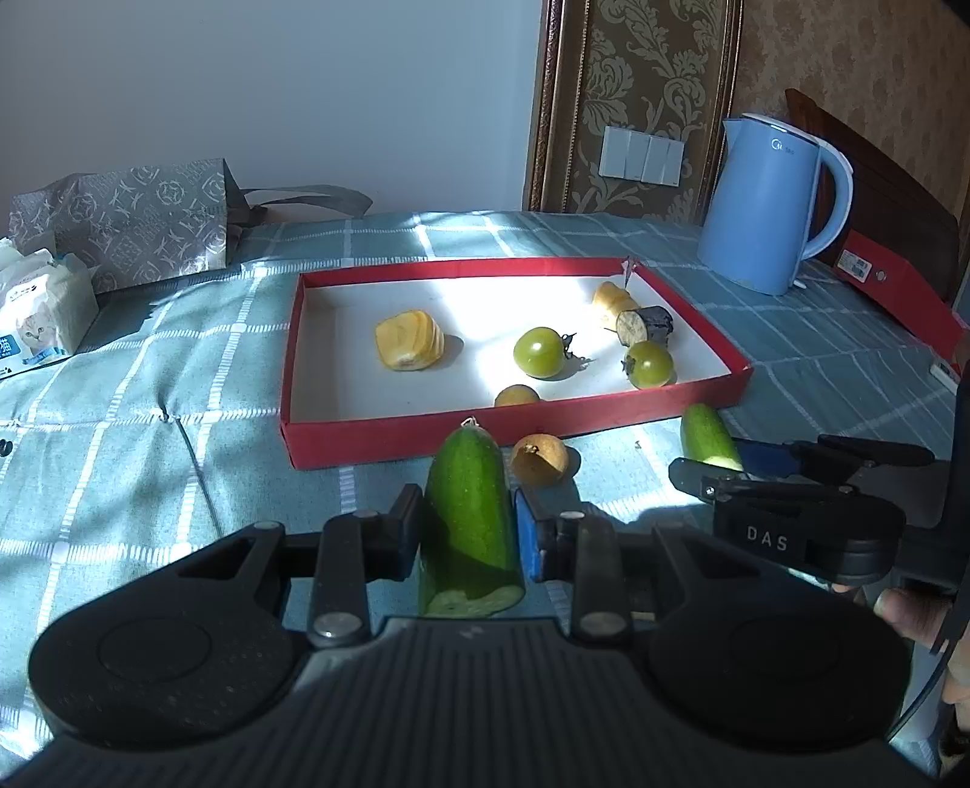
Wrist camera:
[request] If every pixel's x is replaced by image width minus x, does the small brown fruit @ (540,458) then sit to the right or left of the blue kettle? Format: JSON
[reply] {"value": "right"}
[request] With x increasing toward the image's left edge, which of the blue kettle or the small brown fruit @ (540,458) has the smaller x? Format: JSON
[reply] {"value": "the blue kettle"}
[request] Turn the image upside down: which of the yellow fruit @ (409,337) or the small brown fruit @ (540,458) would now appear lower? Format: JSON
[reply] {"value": "the yellow fruit"}
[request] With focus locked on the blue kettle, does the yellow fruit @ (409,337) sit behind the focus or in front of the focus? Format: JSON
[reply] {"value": "in front of the focus"}
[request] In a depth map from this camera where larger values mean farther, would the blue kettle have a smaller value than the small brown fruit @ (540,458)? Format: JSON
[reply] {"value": "no"}
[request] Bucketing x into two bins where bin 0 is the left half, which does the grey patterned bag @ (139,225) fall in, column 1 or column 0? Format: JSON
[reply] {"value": "column 0"}
